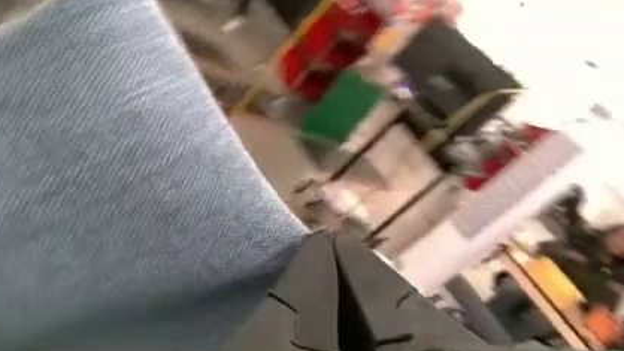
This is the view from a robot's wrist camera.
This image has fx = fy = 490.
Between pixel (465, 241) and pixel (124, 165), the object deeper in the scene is pixel (465, 241).
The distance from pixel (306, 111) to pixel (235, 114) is 71 centimeters.
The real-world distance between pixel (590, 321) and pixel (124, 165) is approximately 278 centimeters.
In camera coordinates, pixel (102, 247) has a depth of 11 centimeters.
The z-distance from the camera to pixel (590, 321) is 242 centimeters.
